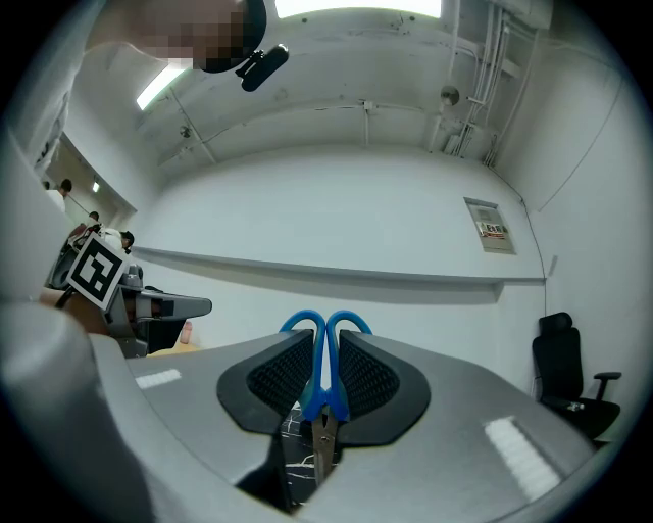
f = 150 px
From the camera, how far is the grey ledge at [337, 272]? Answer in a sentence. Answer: Looking through the camera, the grey ledge at [337, 272] is about 99.3 cm away.
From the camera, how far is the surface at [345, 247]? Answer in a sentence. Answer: Looking through the camera, the surface at [345, 247] is about 97.3 cm away.
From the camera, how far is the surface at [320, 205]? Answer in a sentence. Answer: Looking through the camera, the surface at [320, 205] is about 116.1 cm away.
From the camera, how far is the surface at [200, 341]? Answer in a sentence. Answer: Looking through the camera, the surface at [200, 341] is about 96.0 cm away.
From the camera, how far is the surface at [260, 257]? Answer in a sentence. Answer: Looking through the camera, the surface at [260, 257] is about 102.2 cm away.
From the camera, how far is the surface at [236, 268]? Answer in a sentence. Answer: Looking through the camera, the surface at [236, 268] is about 121.2 cm away.
